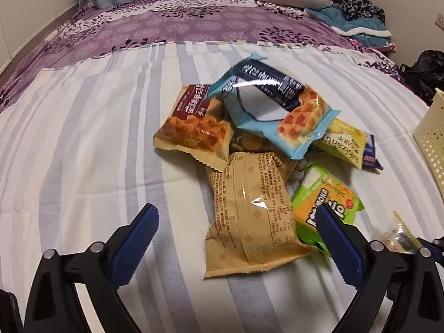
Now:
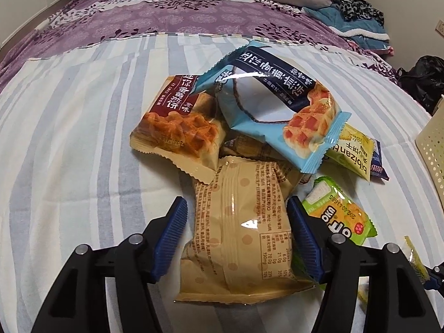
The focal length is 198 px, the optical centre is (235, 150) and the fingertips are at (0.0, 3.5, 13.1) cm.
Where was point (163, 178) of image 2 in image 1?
[183, 171]
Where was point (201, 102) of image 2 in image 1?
[212, 107]
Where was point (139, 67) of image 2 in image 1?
[153, 77]
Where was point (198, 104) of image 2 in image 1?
[210, 108]
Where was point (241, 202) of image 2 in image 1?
[249, 185]
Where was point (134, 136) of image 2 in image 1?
[157, 136]
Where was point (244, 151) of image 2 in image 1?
[248, 146]
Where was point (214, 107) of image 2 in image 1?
[223, 111]
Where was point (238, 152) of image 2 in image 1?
[243, 147]
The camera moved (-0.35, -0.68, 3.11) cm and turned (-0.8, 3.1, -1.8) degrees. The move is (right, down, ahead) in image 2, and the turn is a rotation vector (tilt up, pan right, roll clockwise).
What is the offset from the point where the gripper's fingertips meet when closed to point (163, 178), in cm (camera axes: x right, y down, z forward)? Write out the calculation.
In image 1: (183, 171)
Lens distortion: too large to triangulate
Estimated depth ≈ 14.3 cm
Right of the camera ≈ -5.5 cm
Down from the camera ≈ 2.2 cm
From the fingertips = (right, down, depth) − fingertips = (-5.5, 2.2, 14.3) − (0.0, 3.5, 13.1) = (-5.5, -1.3, 1.2) cm
Would closing now pinch that exact spot? no
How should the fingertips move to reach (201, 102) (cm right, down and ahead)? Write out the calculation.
In image 1: (212, 107)
Lens distortion: small
Without the rotation = (212, 107) rotated by (0.8, -3.1, 1.8) degrees = (202, 103)
Disparity in x = 202 − 201 = 1 px, too small to triangulate
Estimated depth ≈ 13.8 cm
Right of the camera = (x − centre x) × depth ÷ focal length = (201 − 235) × 13.8 ÷ 198 = -2.4 cm
Down from the camera = (y − centre y) × depth ÷ focal length = (102 − 150) × 13.8 ÷ 198 = -3.3 cm
From the fingertips = (right, down, depth) − fingertips = (-2.4, -3.3, 13.8) − (0.0, 3.5, 13.1) = (-2.4, -6.8, 0.7) cm
Would closing now pinch that exact spot? no
